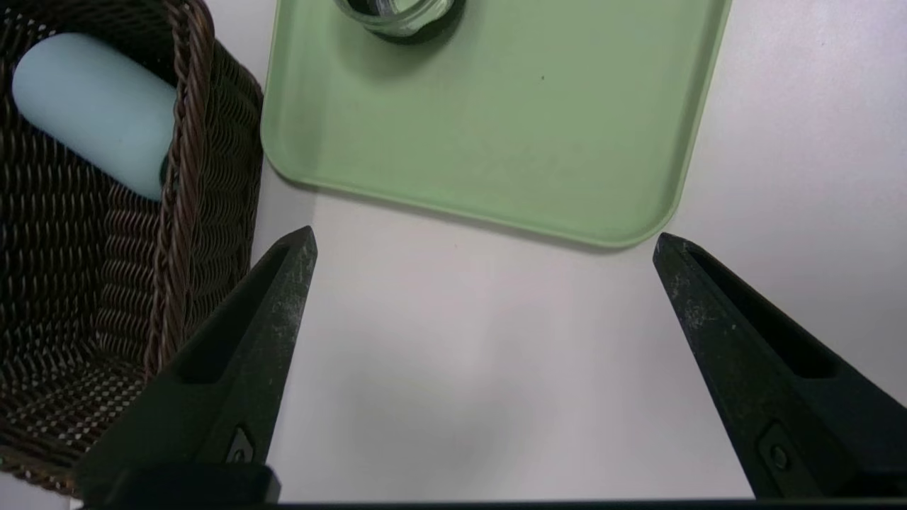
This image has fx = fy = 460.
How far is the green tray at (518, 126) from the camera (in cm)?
28.4
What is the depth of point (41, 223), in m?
0.33
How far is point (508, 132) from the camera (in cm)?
27.4
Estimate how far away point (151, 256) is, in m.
0.35
